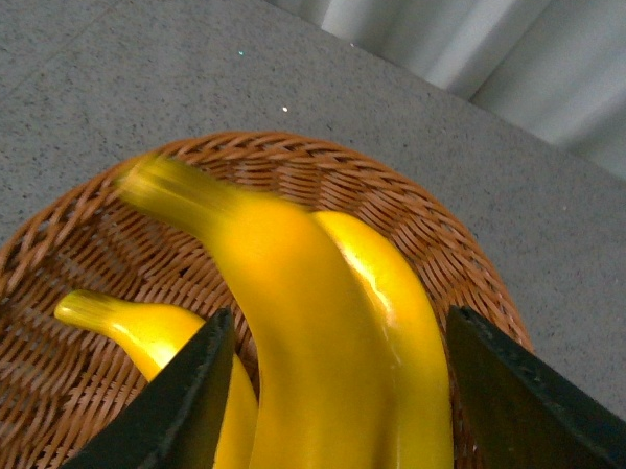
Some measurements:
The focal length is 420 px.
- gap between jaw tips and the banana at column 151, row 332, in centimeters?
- About 11.8cm.
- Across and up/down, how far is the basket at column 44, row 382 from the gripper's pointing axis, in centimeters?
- Left by 12.1cm; down by 8.8cm.
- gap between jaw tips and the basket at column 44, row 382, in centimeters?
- About 15.8cm.
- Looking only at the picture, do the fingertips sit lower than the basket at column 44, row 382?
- No.
